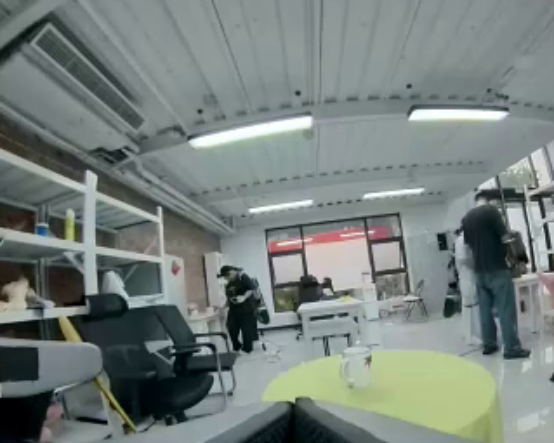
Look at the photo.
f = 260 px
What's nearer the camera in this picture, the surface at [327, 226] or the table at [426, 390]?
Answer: That's the table at [426, 390].
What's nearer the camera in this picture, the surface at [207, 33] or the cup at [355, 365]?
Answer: That's the cup at [355, 365].
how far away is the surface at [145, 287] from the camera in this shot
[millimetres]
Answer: The camera is 2872 mm from the surface at [145, 287].
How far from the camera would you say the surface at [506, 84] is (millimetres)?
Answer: Around 2510 mm.
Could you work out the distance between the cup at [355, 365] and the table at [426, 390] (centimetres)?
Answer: Straight line: 21.1 cm.
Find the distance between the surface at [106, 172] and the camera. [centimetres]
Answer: The surface at [106, 172] sits about 309.5 cm away.
